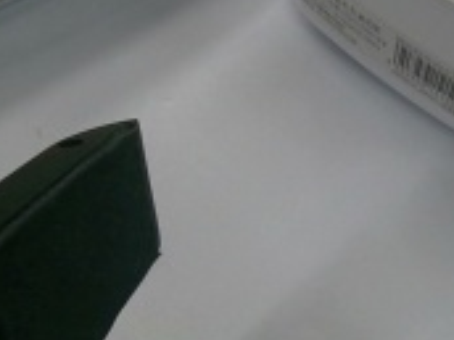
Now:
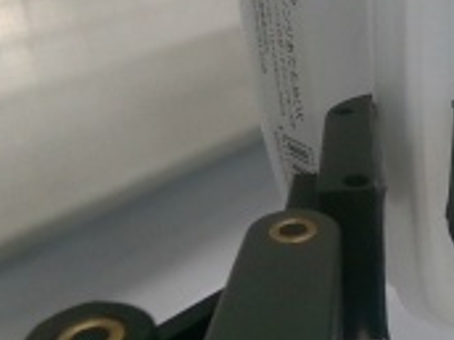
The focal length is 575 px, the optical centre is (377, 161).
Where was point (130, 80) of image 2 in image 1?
out of view
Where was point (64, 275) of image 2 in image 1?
[101, 3]
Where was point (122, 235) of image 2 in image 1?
out of view
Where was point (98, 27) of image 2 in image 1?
out of view
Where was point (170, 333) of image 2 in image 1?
on the gripper
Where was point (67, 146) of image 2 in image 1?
out of view
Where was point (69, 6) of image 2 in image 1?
out of view
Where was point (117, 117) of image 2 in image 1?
out of view
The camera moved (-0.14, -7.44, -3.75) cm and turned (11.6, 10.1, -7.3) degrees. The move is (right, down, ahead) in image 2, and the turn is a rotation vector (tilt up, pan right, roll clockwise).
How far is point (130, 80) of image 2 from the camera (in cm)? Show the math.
Same point in image 1: out of view, so can't triangulate
Estimated depth ≈ 28.1 cm
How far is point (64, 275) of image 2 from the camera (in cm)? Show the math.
Same point in image 1: (101, 3)
Lens distortion: small
With the camera's turn undone = (101, 3) rotated by (-11.6, -10.1, 7.3) degrees = (-4, 71)
Disparity in y = 71 − 275 = -204 px
Pixels from centre = 71 − 161 = -90 px
Depth = (focal length × move down − pixels from centre × move ahead) / disparity = (575 × (-7.44) − (-90) × (-3.75)) / (-204) = (-4278 − 337.5) / (-204) = -4615.5 / (-204) = 22.6 cm
